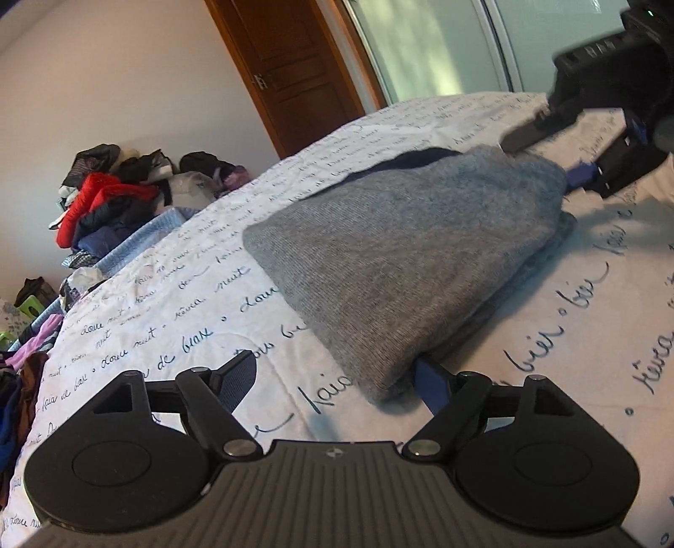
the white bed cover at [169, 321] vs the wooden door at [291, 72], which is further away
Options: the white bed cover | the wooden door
the wooden door
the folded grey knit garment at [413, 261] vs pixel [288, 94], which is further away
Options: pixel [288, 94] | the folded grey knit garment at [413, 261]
pixel [288, 94]
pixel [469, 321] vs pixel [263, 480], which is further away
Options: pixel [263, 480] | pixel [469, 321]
pixel [469, 321]
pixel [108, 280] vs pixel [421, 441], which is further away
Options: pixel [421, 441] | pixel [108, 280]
pixel [108, 280]
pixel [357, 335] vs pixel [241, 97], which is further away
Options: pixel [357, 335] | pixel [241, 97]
pixel [241, 97]
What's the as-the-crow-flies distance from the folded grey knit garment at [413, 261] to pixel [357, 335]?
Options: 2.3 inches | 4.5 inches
2.3 inches
